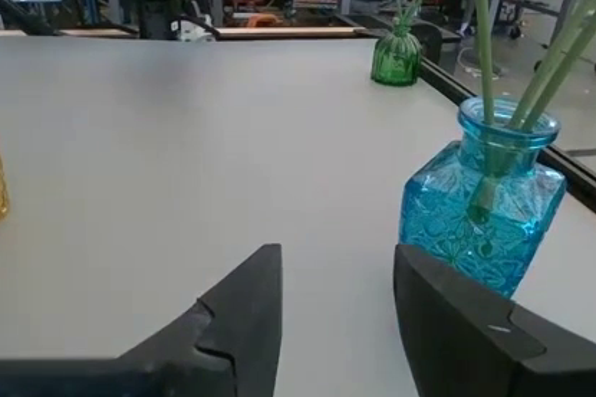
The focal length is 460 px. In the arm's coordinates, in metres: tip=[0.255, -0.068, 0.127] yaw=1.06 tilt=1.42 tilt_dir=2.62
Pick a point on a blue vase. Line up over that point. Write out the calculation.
Blue vase: at (483, 215)
Spot straight below the gripper: below the image
Error right in the image ~ 0.076 m
Error up in the image ~ 0.093 m
Image right, in the arm's axes = (cos(yaw), sin(yaw)) = (cos(1.06), sin(1.06)) = (0.489, 0.872)
Image up, in the arm's axes = (-sin(yaw), cos(yaw)) = (-0.872, 0.489)
Move = error right * image right + error up * image up = 0.076 * (0.489, 0.872) + 0.093 * (-0.872, 0.489) = (-0.044, 0.112) m
Goal = tip + move = (0.255, -0.068) + (-0.044, 0.112) = (0.211, 0.044) m
Distance to move = sqrt((-0.044)**2 + 0.112**2) = 0.120 m
Already lined up (within 0.02 m)? 0.120 >= 0.02, so no
